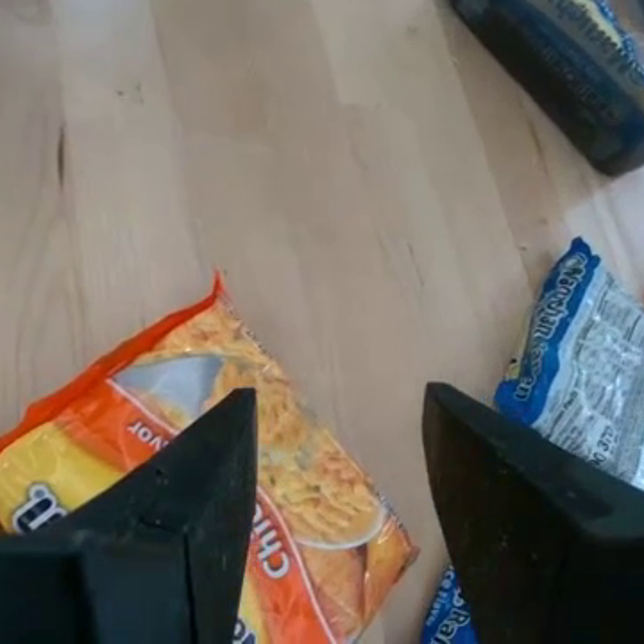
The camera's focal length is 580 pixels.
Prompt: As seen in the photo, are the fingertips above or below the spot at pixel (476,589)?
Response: above

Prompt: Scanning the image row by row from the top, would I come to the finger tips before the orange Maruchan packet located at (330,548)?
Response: yes

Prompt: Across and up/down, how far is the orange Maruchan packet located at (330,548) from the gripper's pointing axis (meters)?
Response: right 0.006 m; down 0.087 m

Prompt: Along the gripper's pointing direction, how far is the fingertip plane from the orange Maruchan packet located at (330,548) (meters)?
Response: ~0.064 m

